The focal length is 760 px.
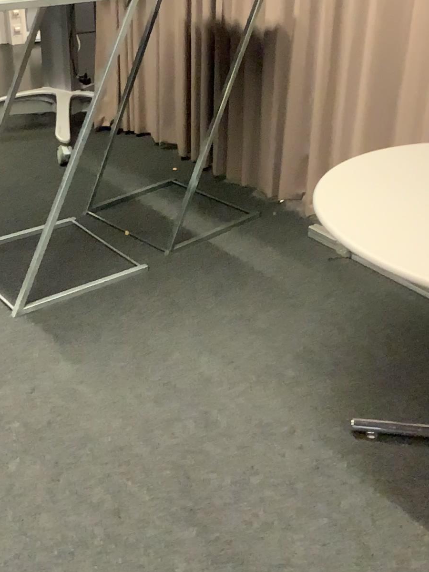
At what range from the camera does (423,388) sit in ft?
8.00

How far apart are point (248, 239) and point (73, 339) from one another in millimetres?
1034

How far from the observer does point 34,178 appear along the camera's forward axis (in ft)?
12.6

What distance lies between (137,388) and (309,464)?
59 cm

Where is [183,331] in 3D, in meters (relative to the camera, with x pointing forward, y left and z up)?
(2.68, 0.11, -0.16)

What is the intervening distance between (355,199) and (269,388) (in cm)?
76

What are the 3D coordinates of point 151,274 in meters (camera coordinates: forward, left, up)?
(3.02, 0.25, 0.05)

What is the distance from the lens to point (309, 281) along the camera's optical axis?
300 cm

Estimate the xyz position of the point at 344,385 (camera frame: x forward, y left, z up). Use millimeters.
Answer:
(2436, -406, -309)

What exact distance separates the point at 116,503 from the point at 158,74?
271 centimetres

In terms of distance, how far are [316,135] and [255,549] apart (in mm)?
1982

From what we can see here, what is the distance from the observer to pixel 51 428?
2214mm

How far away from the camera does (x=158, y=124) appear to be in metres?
4.21

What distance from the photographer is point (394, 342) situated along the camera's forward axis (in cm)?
266

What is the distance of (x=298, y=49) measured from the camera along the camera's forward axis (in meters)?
3.22

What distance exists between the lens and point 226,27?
3629mm

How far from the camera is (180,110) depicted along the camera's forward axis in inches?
160
